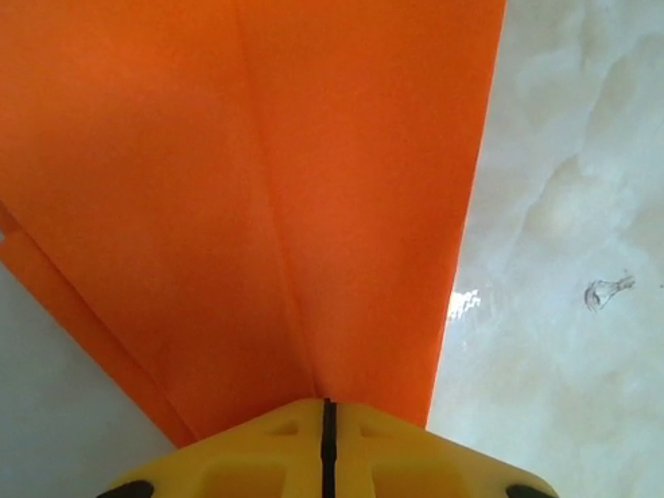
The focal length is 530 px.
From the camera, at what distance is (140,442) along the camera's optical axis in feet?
0.281

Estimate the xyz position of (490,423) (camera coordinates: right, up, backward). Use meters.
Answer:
(0.033, -0.036, -0.110)

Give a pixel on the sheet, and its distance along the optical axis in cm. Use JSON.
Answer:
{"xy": [241, 137], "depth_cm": 8.4}

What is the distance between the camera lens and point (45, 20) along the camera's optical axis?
0.072 m

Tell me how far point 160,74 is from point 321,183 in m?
0.030

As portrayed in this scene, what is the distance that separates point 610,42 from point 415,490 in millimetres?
96

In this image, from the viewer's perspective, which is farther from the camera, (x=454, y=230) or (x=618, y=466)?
(x=618, y=466)

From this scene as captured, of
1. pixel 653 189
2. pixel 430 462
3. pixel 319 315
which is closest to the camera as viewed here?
pixel 430 462

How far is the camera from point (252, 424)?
80mm

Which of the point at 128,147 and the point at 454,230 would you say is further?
the point at 454,230

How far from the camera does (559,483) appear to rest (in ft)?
0.392

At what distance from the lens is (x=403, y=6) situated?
91 mm

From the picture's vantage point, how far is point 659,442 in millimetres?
129

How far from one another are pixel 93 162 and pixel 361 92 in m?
0.045

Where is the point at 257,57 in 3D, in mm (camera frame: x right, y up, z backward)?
(-12, 30, -83)

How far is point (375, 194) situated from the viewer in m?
0.094

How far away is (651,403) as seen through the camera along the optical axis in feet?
0.414

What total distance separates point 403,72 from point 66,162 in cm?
5.7
